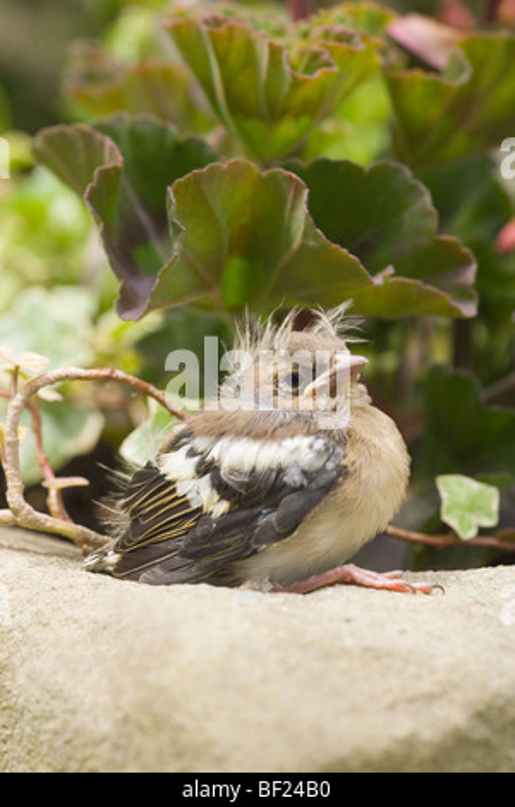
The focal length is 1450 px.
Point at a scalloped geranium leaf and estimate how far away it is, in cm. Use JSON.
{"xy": [251, 244], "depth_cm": 31.2}
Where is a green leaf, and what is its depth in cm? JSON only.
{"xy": [272, 78], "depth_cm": 32.7}
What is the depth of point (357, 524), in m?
0.274
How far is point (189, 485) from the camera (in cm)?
28.0
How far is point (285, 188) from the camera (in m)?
0.296
